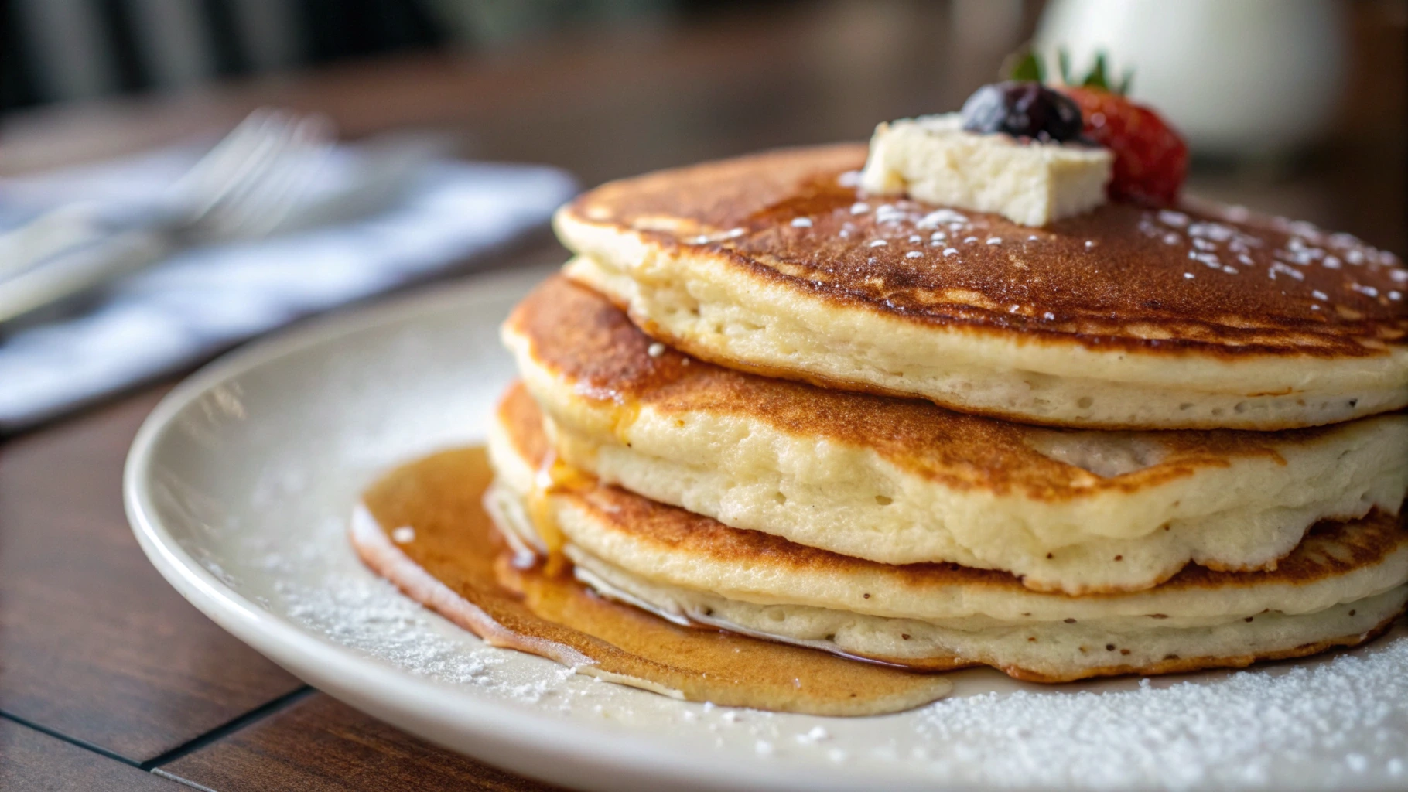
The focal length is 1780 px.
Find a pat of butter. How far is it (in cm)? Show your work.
Location: (985, 169)
Edge pixels: (872, 155), (1102, 186)
Apparent size = √((1102 - 872)² + (186 - 155)²) = 232 px
Actual size ≈ 3.0 cm
Distance = focal length · actual size / apparent size = 1780 · 3.0 / 232 = 23.0 cm
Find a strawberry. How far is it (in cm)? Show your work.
Location: (1134, 145)
Edge pixels: (1071, 86), (1177, 199)
Apparent size = √((1177 - 1071)² + (199 - 86)²) = 155 px
Actual size ≈ 2.1 cm
Distance = focal length · actual size / apparent size = 1780 · 2.1 / 155 = 24.1 cm
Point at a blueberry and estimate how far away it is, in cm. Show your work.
Location: (1023, 111)
Edge pixels: (963, 106), (1080, 118)
Apparent size = √((1080 - 963)² + (118 - 106)²) = 118 px
Actual size ≈ 1.6 cm
Distance = focal length · actual size / apparent size = 1780 · 1.6 / 118 = 24.1 cm
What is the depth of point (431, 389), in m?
0.296
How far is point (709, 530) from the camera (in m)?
0.218
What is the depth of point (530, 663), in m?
0.203
